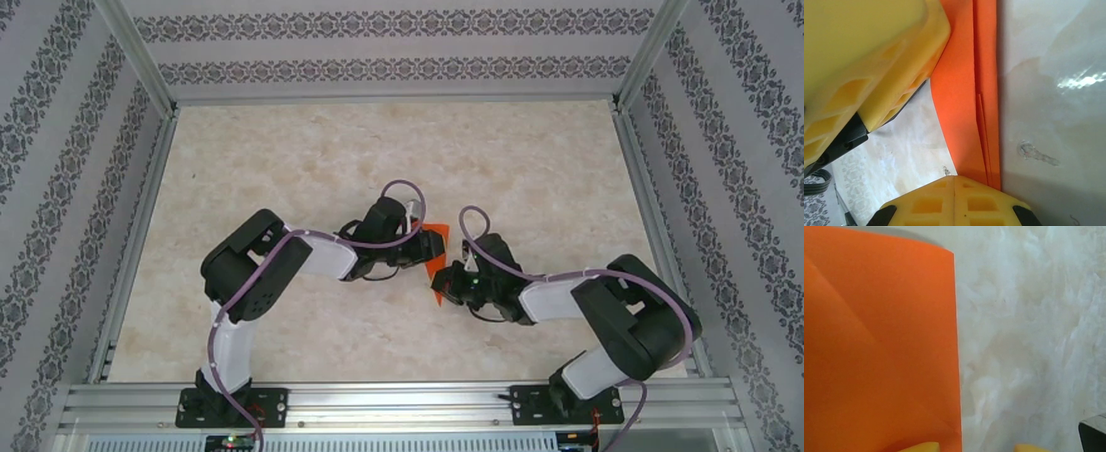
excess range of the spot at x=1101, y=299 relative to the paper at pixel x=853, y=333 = 0.194 m
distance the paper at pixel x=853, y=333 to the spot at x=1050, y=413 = 0.145 m
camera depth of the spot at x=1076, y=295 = 0.221 m
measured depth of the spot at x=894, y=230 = 0.095 m
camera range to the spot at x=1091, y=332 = 0.250 m
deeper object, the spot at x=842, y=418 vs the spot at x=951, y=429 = The spot at x=951, y=429
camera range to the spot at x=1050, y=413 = 0.183 m
